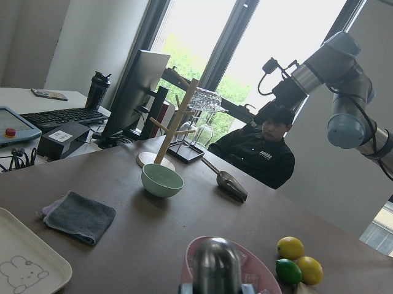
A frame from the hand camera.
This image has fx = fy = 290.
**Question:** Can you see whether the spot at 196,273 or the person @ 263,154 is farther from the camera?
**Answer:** The person @ 263,154

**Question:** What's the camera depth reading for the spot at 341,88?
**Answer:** 786 millimetres

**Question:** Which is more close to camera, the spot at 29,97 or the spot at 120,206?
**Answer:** The spot at 120,206

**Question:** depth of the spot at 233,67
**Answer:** 2809 millimetres

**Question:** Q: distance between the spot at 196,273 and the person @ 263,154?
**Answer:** 1869 millimetres

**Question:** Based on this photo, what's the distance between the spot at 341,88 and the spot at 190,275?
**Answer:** 639 millimetres

